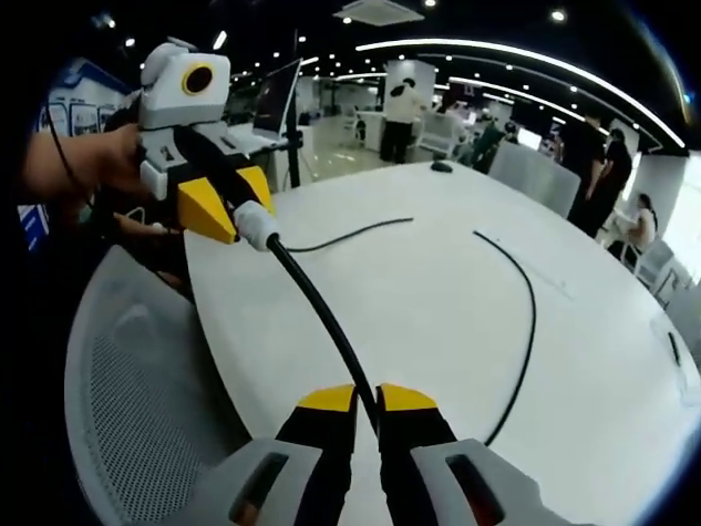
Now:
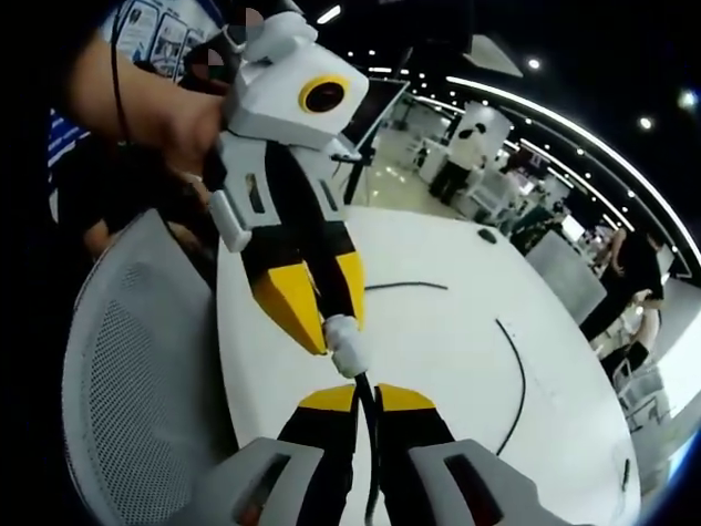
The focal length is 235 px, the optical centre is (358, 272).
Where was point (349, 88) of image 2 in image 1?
[214, 66]
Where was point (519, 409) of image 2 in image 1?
[533, 307]
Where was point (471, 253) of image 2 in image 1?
[428, 185]
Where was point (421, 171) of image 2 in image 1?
[366, 142]
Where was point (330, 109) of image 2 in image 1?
[206, 86]
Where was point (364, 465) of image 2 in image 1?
hidden
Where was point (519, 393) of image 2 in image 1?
[527, 292]
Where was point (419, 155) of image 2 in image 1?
[358, 129]
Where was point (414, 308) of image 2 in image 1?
[384, 246]
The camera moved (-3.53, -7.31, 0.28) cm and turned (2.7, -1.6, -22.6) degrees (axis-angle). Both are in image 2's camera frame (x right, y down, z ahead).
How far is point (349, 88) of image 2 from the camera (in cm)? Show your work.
Match in image 1: (214, 66)
Lens distortion: too large to triangulate
Depth: about 10.0 cm
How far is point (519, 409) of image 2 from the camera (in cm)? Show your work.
Match in image 1: (533, 307)
Lens distortion: too large to triangulate
Depth: about 32.3 cm
